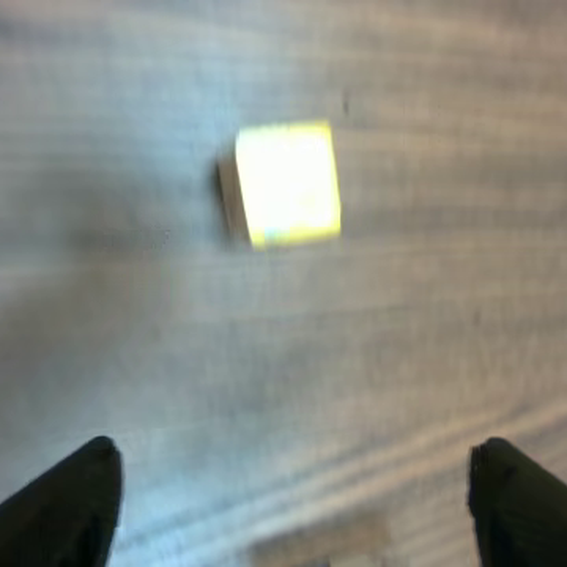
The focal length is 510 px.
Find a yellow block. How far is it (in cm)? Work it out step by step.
Pixel: (284, 156)
Opposite edges: (240, 190), (335, 177)
Size in the image = √((335 - 240)² + (190 - 177)²) = 96 px
Actual size ≈ 2.9 cm
Depth = focal length × actual size / size in the image = 510 × 2.9 / 96 = 15.4 cm
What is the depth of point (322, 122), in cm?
18.4
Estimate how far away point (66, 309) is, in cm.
16.6
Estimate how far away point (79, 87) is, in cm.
15.9
